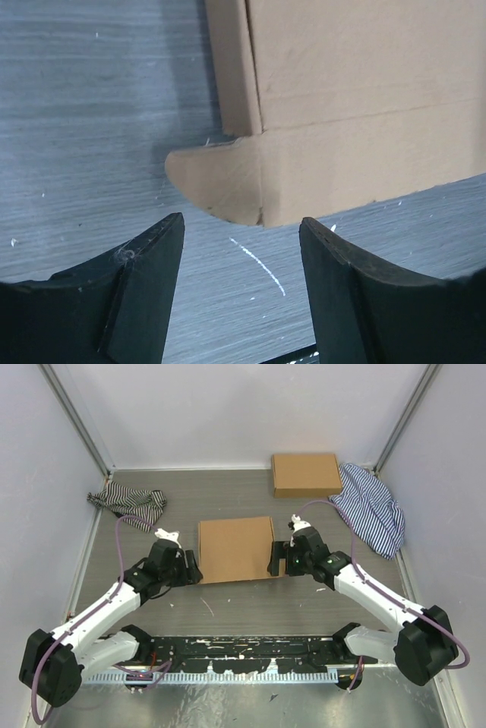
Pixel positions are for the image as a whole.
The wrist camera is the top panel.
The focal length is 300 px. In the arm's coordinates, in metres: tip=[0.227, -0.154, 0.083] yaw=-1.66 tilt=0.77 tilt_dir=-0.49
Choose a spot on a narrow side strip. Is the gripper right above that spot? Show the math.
Narrow side strip: pixel (231, 68)
Where the gripper would land: (231, 211)
Gap right in the image ≈ 0.007 m
Gap up in the image ≈ 0.077 m
Image right, in the arm's axes = (cos(yaw), sin(yaw)) = (cos(-1.66), sin(-1.66)) = (-0.089, -0.996)
Image up, in the arm's axes = (-sin(yaw), cos(yaw)) = (0.996, -0.089)
Move = gap right × image right + gap up × image up = 0.007 × (-0.089, -0.996) + 0.077 × (0.996, -0.089) = (0.076, -0.014) m
Target = tip + move = (0.227, -0.154) + (0.076, -0.014) = (0.303, -0.168) m
Length of the move = √(0.076² + (-0.014)²) = 0.077 m
Lined up (within 0.02 m)? 0.077 ≥ 0.02, so no
